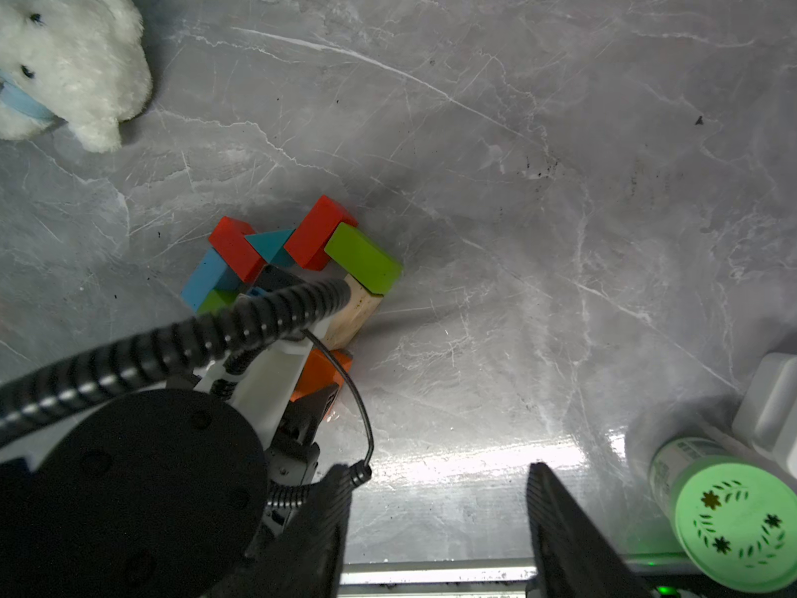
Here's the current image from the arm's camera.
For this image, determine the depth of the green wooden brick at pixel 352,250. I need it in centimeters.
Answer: 28.9 centimeters
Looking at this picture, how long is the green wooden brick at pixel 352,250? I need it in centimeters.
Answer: 6.6 centimeters
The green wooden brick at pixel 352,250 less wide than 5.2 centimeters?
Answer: yes
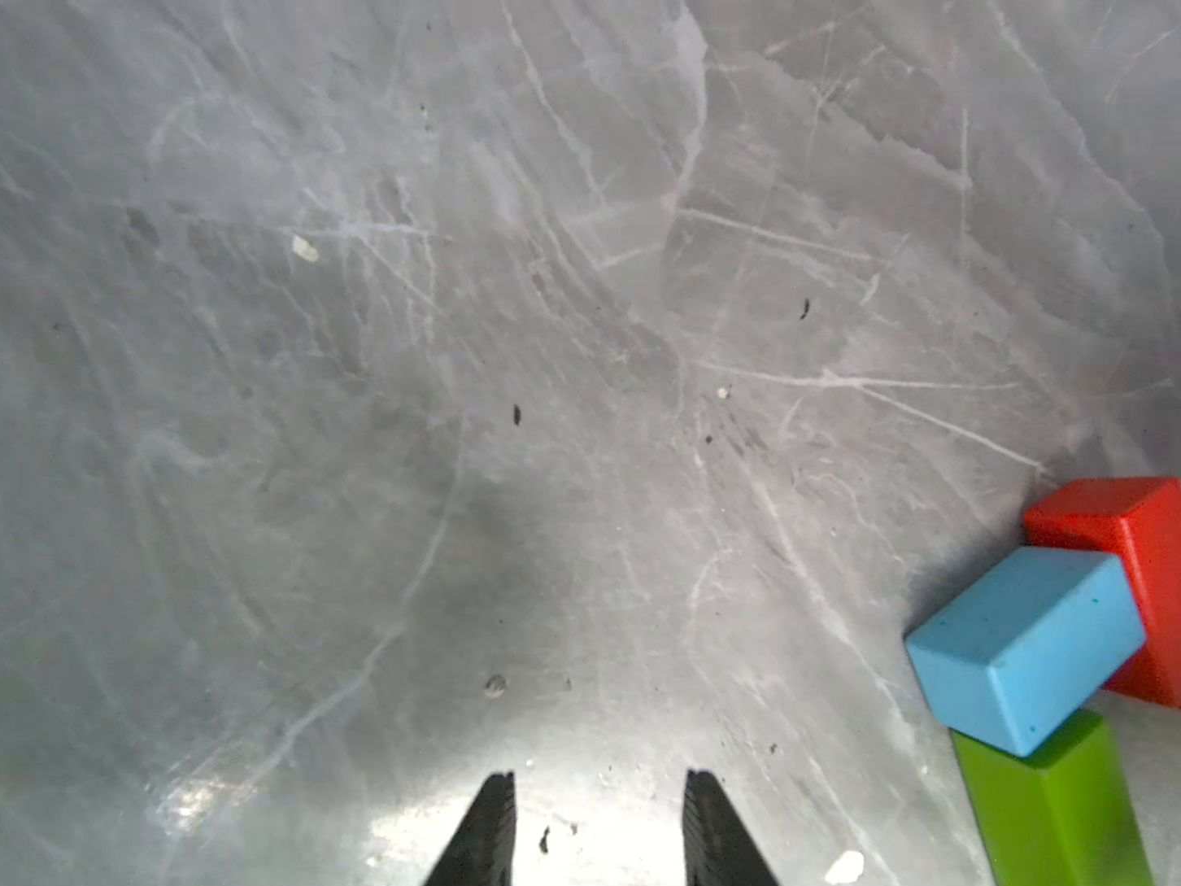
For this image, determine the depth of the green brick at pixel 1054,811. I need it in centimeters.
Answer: 14.9 centimeters
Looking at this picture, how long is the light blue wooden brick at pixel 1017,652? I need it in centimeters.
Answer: 6.6 centimeters
